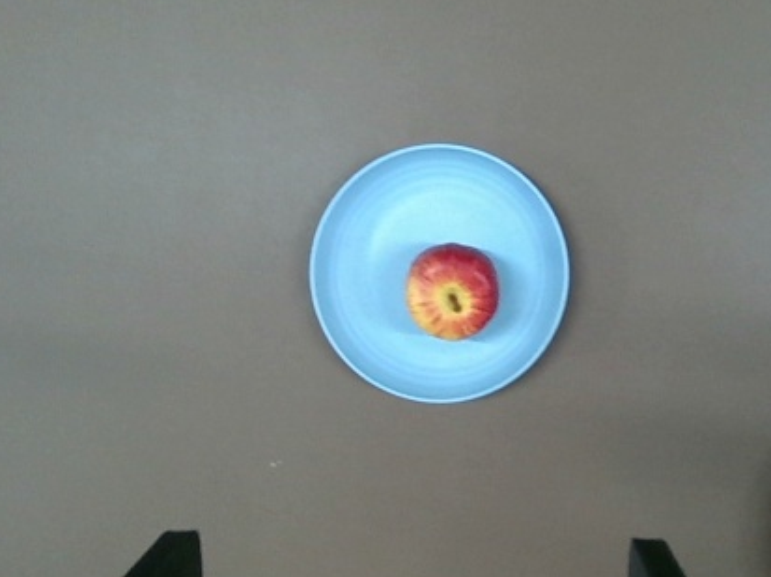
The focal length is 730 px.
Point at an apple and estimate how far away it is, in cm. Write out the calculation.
Pixel: (452, 279)
Edges: (451, 243), (451, 338)
Size in the image = 338 - 243 = 95 px
Real size ~ 6.8 cm
Distance from the camera = focal length * real size / size in the image = 730 * 6.8 / 95 = 52.3 cm
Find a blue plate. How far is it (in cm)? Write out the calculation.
Pixel: (420, 197)
Edges: (310, 273), (568, 273)
Size in the image = 568 - 310 = 258 px
Real size ~ 19.9 cm
Distance from the camera = focal length * real size / size in the image = 730 * 19.9 / 258 = 56.3 cm
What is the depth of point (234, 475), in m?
0.608
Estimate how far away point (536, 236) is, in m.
0.561
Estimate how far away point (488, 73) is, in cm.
56.3
